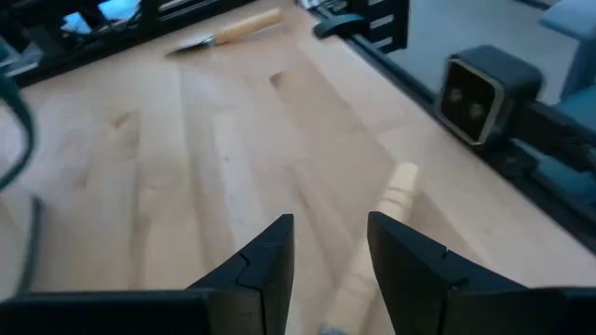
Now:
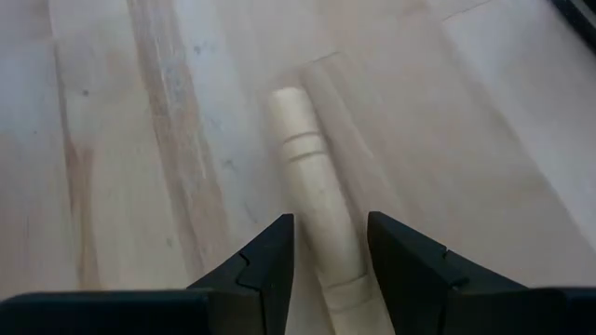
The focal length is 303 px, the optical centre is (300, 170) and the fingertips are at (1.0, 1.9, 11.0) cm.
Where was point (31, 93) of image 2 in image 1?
[117, 191]
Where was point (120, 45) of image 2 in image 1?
[178, 160]
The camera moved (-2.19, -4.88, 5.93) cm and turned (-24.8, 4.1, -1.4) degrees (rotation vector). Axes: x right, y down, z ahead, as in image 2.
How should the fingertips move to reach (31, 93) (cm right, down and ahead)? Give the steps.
In image 1: (117, 191)
Lens distortion: small
Corrected for the turn = (117, 191) rotated by (24.8, -4.1, 1.4) degrees = (72, 47)
Disparity in y = 47 - 93 = -46 px
Pixels from centre = 47 - 170 = -123 px
Depth = (focal length * move down - pixels from centre * move ahead) / disparity = (303 * (-4.88) - (-123) * 5.93) / (-46) = (-1478.64 - (-729.39)) / (-46) = -749.25 / (-46) = 16.3 cm
Right of the camera ≈ -14.7 cm
Down from the camera ≈ -4.2 cm
Offset = (right, down, depth) - fingertips = (-14.7, -4.2, 16.3) - (1.0, 1.9, 11.0) = (-15.7, -6.1, 5.3) cm
Would the fingertips close on that exact spot? no
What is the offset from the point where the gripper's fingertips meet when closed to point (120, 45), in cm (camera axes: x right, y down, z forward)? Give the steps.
In image 1: (178, 160)
Lens distortion: small, but the parallax is too slight for a reliable depth
Depth by eye ≈ 16.0 cm
Right of the camera = (x - centre x) * depth / focal length = (120 - 300) * 16.0 / 303 = -9.5 cm
Down from the camera = (y - centre y) * depth / focal length = (45 - 170) * 16.0 / 303 = -6.6 cm
Offset = (right, down, depth) - fingertips = (-9.5, -6.6, 16.0) - (1.0, 1.9, 11.0) = (-10.5, -8.5, 5.0) cm
Would the fingertips close on that exact spot? no
